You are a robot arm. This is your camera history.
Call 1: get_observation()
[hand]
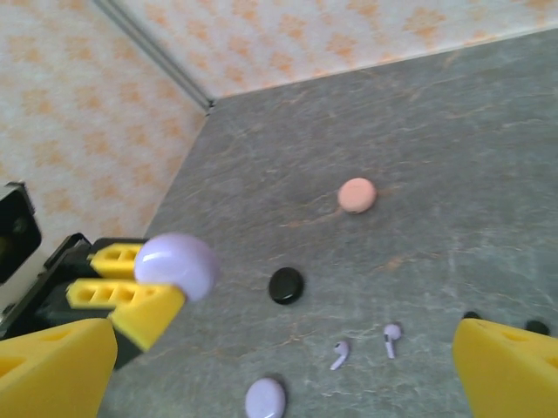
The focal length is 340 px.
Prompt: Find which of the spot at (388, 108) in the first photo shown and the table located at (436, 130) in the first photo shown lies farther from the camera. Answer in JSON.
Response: {"value": "spot at (388, 108) in the first photo shown"}

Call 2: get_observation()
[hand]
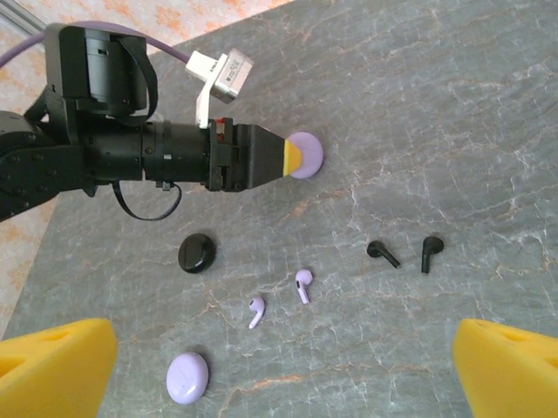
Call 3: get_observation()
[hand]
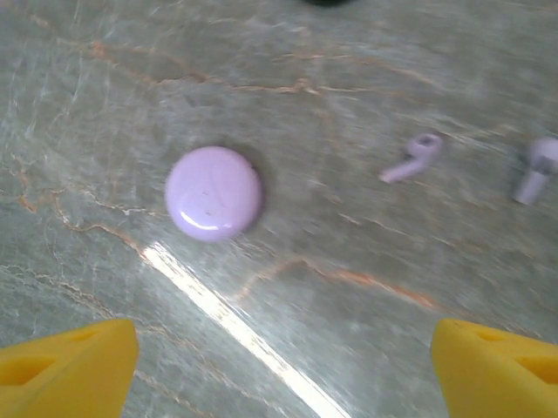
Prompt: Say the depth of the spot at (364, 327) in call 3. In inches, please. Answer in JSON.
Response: {"value_in": 7.0}

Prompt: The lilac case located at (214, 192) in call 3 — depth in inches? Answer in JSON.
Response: {"value_in": 6.6}

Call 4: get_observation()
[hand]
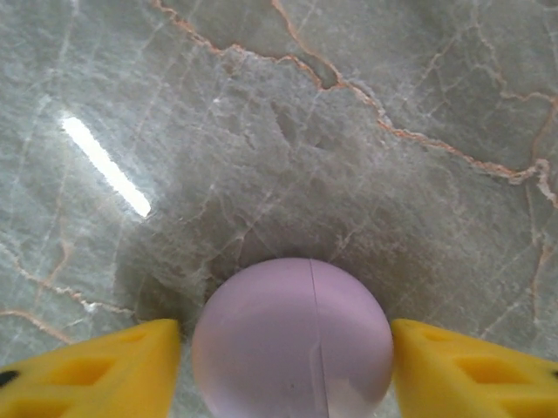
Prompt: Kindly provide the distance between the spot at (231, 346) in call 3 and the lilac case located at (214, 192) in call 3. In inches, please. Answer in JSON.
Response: {"value_in": 3.4}

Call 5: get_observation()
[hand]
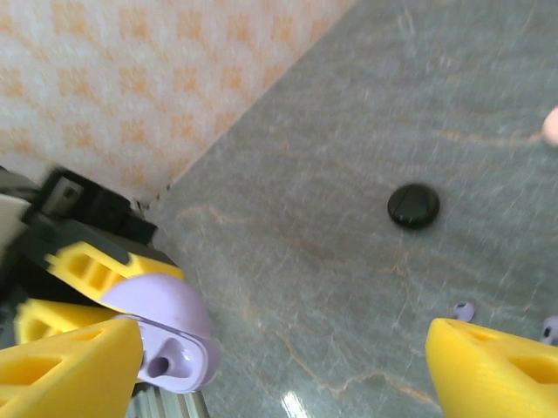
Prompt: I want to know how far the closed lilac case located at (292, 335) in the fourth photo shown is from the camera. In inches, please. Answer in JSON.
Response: {"value_in": 2.8}

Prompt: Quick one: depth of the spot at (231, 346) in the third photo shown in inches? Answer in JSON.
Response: {"value_in": 7.3}

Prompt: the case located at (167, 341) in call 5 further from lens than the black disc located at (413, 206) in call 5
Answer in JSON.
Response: {"value": false}

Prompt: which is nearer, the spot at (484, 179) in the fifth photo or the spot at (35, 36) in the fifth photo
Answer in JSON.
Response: {"value": "spot at (484, 179) in the fifth photo"}

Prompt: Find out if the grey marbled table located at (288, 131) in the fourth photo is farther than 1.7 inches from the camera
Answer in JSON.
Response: {"value": true}

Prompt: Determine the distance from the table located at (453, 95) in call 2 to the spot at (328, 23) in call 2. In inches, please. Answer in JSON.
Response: {"value_in": 8.6}

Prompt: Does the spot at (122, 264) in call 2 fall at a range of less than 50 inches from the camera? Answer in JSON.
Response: {"value": true}

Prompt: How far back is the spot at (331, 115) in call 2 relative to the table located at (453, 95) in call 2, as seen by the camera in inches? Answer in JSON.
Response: {"value_in": 2.6}

